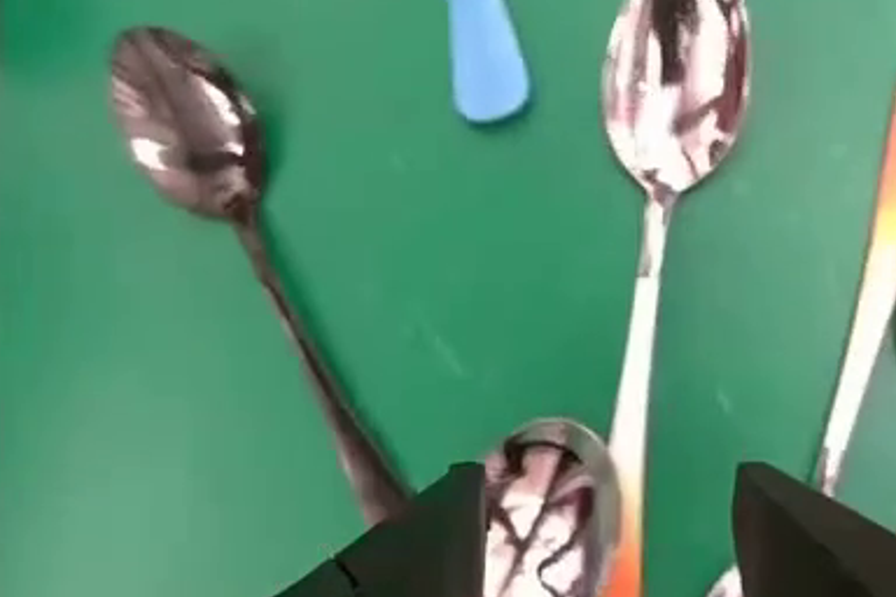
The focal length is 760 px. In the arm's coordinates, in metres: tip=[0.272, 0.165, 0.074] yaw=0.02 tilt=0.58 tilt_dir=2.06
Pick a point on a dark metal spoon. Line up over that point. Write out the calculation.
Dark metal spoon: pixel (187, 117)
Where the gripper would land: (665, 493)
Offset right in the picture ≈ -0.122 m
Offset up in the picture ≈ 0.099 m
Picture right, in the arm's axes = (cos(yaw), sin(yaw)) = (cos(0.02), sin(0.02)) = (1.000, 0.020)
Picture up, in the arm's axes = (-sin(yaw), cos(yaw)) = (-0.020, 1.000)
Move = offset right * picture right + offset up * picture up = -0.122 * (1.000, 0.020) + 0.099 * (-0.020, 1.000) = (-0.124, 0.097) m
Goal = tip + move = (0.272, 0.165) + (-0.124, 0.097) = (0.148, 0.262) m
Length of the move = sqrt((-0.124)^2 + 0.097^2) = 0.157 m
Already lined up (within 0.02 m)? 0.157 >= 0.02, so no
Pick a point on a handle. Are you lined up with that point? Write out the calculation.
Handle: pixel (488, 71)
Where the gripper would land: (665, 493)
Offset right in the picture ≈ -0.043 m
Offset up in the picture ≈ 0.111 m
Picture right, in the arm's axes = (cos(yaw), sin(yaw)) = (cos(0.02), sin(0.02)) = (1.000, 0.020)
Picture up, in the arm's axes = (-sin(yaw), cos(yaw)) = (-0.020, 1.000)
Move = offset right * picture right + offset up * picture up = -0.043 * (1.000, 0.020) + 0.111 * (-0.020, 1.000) = (-0.045, 0.110) m
Goal = tip + move = (0.272, 0.165) + (-0.045, 0.110) = (0.227, 0.275) m
Length of the move = sqrt((-0.045)^2 + 0.110^2) = 0.119 m
Lined up (within 0.02 m)? 0.119 >= 0.02, so no
